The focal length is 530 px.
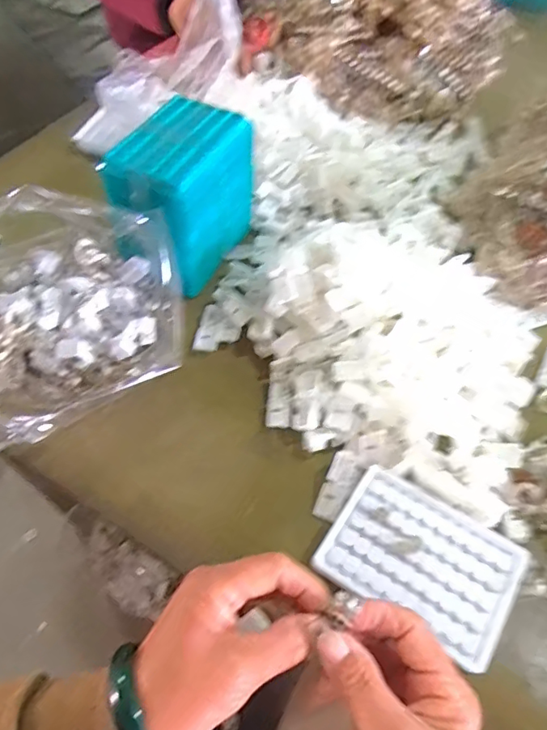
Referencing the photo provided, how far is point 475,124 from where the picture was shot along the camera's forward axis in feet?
2.33

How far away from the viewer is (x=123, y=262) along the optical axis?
19.99 inches

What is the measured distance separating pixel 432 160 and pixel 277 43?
0.29m

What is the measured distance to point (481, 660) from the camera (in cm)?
34.9

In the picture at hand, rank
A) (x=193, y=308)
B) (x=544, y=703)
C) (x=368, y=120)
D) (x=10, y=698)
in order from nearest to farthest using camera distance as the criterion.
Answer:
(x=10, y=698) < (x=544, y=703) < (x=193, y=308) < (x=368, y=120)

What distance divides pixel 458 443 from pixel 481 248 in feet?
0.74

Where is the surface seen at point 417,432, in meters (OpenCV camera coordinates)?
(0.120, 0.056, 0.440)

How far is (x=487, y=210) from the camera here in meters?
0.56

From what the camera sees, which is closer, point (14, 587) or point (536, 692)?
point (536, 692)

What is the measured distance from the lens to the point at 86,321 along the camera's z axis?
0.47 m

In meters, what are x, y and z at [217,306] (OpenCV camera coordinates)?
(-0.056, -0.059, 0.528)

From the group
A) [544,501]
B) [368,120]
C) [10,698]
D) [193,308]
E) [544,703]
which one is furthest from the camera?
[368,120]

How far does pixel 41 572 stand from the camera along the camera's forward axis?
105.3 centimetres

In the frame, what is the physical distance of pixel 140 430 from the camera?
480 mm

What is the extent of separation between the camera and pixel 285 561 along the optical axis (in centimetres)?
29.3

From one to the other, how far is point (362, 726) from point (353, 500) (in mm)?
172

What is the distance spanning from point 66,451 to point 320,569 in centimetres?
23.4

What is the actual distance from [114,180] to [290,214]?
0.691 ft

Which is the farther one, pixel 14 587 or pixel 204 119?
pixel 14 587

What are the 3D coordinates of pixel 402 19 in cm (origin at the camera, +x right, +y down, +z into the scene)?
(17.1, -45.8, 70.0)

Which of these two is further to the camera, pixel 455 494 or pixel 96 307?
pixel 96 307

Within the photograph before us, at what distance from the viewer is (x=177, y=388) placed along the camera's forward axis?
1.648 feet

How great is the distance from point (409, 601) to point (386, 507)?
6.8 centimetres
